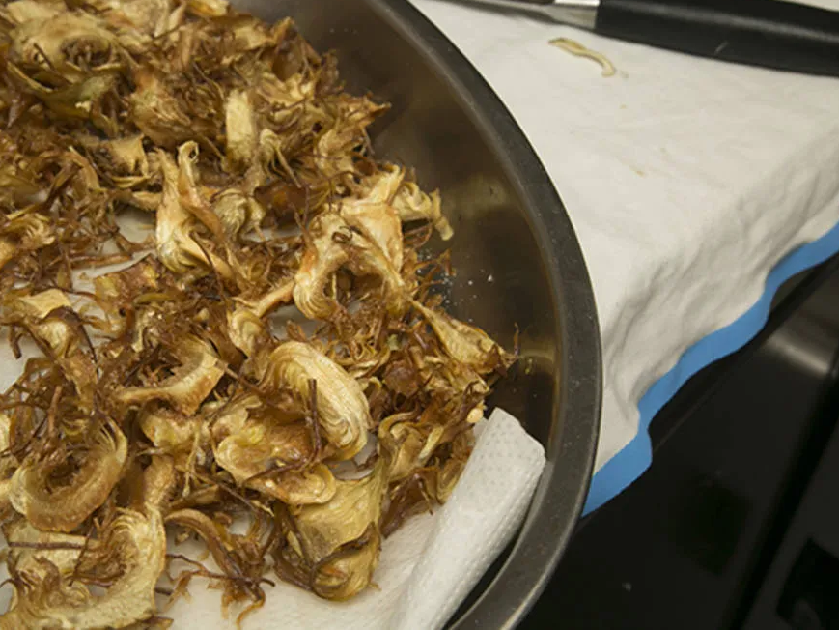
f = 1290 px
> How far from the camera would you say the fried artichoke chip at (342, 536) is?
31.6 centimeters.
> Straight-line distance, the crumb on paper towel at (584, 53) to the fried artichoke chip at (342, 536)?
22.4 centimeters.
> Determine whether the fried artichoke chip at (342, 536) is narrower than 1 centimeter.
No.
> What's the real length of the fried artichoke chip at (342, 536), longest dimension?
3.6 centimeters.
